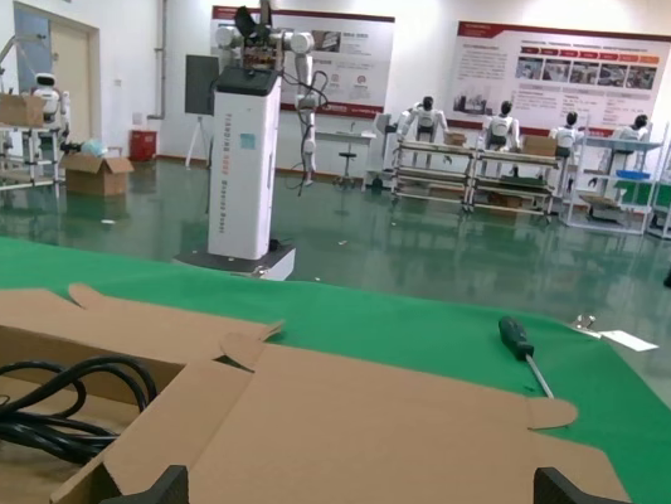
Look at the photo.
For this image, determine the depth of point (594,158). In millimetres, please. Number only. 5977
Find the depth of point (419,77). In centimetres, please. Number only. 645.1
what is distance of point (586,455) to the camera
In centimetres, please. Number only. 37.5
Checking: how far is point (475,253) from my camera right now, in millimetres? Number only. 4333
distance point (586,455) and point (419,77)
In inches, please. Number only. 259.4
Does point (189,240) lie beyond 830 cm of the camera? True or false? False.
